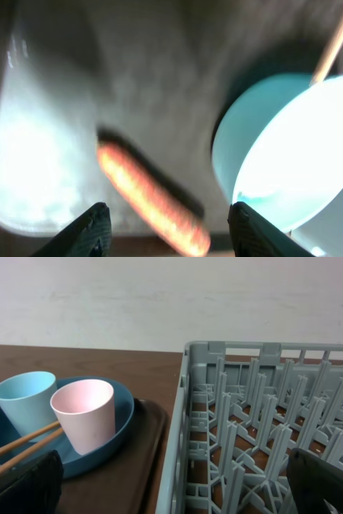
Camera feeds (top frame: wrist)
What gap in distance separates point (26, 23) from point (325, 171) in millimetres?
225

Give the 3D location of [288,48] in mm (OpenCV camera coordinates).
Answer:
(81, -56, 172)

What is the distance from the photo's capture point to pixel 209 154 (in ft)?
0.615

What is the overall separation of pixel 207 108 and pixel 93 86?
0.249ft

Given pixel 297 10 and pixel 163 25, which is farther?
pixel 297 10

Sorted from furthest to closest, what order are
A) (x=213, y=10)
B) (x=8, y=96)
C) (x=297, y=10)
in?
1. (x=297, y=10)
2. (x=213, y=10)
3. (x=8, y=96)

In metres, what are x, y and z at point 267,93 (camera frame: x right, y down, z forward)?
(0.059, -0.022, 0.153)

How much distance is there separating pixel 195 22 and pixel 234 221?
105 millimetres

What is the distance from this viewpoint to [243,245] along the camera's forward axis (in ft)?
0.236

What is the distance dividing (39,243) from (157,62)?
0.446ft

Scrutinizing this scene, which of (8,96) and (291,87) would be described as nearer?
(8,96)

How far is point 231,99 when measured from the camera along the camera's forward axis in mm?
172

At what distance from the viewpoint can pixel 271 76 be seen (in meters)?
0.175

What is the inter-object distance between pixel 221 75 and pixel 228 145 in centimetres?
4.5

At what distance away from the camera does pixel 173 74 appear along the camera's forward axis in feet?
0.478

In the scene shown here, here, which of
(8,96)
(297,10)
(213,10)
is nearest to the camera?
(8,96)

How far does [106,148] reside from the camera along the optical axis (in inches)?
5.79

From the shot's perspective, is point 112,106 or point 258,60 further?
point 258,60

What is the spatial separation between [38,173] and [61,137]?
0.026 metres

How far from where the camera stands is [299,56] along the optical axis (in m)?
0.179

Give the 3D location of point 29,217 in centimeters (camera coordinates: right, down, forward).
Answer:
(-8.8, 5.5, 15.0)

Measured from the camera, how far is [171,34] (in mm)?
135

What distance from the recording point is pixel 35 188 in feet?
0.469
